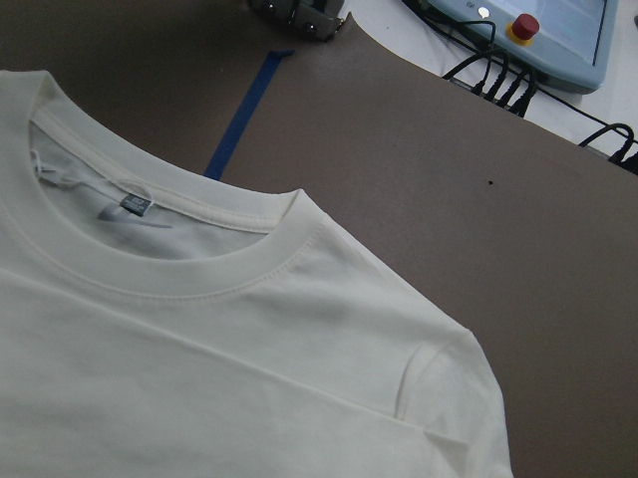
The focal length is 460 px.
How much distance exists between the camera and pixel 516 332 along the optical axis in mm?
308

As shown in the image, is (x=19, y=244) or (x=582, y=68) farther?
(x=582, y=68)

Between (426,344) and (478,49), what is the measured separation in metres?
0.417

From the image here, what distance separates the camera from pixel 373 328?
27.9 cm

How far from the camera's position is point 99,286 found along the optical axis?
0.797 feet

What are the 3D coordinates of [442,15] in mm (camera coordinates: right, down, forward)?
(143, -261, 541)

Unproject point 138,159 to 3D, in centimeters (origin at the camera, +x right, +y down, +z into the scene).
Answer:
(-10.9, -4.7, 27.6)

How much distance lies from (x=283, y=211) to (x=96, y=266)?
11.0 centimetres

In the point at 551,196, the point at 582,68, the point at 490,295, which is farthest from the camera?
the point at 582,68

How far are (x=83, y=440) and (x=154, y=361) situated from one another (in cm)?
4.6

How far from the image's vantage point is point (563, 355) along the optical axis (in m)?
0.312

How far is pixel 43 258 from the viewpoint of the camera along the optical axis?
0.240 m

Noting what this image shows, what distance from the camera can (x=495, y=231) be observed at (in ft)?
1.100

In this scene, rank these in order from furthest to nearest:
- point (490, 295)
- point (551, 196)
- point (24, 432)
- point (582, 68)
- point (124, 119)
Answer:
1. point (582, 68)
2. point (551, 196)
3. point (490, 295)
4. point (124, 119)
5. point (24, 432)

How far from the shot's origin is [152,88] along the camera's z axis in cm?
29.7

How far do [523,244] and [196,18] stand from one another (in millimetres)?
287

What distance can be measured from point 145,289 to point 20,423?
8.2 cm

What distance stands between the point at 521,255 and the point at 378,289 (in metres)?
0.120

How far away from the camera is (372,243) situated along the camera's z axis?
30.2 centimetres

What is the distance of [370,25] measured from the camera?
0.530 meters

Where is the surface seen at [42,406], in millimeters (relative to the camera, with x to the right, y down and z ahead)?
(-131, 80, 216)

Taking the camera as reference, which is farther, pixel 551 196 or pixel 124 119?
pixel 551 196

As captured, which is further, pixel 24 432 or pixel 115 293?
pixel 115 293
